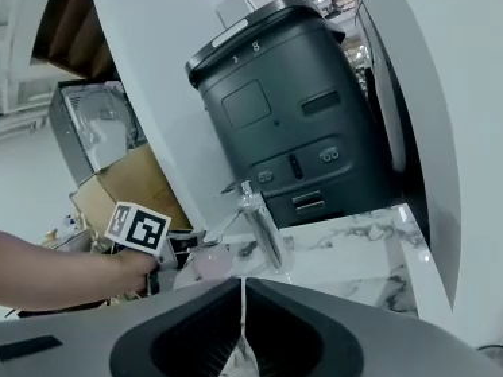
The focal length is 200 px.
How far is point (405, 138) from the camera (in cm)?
70.9
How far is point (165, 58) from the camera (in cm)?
86.7
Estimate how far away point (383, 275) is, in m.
0.229
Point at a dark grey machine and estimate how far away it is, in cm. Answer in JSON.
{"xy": [286, 105], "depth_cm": 60.3}
